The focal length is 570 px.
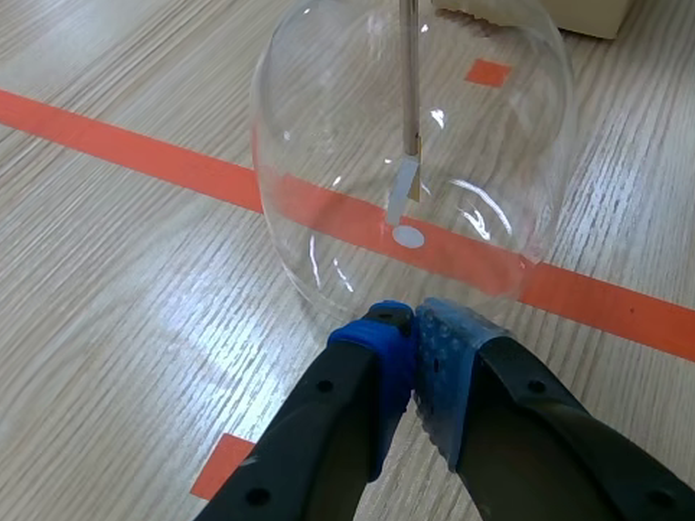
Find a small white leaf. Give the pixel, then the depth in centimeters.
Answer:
[400, 194], 22.0 centimeters

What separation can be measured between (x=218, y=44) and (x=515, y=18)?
0.154 meters

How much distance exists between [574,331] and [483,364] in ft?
0.287

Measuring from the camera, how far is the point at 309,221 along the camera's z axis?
22.2 cm

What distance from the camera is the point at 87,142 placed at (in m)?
0.266

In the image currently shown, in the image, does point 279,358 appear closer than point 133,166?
Yes

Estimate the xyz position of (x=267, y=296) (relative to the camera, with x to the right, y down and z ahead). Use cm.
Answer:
(-2.8, 1.3, 20.4)

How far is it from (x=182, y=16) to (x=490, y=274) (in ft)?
0.774

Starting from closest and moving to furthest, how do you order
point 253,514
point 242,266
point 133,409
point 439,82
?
point 253,514 → point 133,409 → point 242,266 → point 439,82

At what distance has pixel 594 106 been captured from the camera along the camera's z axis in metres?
0.253

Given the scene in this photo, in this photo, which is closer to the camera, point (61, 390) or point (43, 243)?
point (61, 390)

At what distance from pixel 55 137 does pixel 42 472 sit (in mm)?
162

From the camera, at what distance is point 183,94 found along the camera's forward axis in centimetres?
28.1

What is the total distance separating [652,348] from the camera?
0.176 m

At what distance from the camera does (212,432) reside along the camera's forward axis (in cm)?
17.4

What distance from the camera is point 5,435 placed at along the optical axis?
0.589 feet

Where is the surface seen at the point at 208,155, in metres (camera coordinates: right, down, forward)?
(-0.060, -0.045, 0.253)

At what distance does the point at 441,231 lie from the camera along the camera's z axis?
213 mm

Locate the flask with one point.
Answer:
(338, 134)
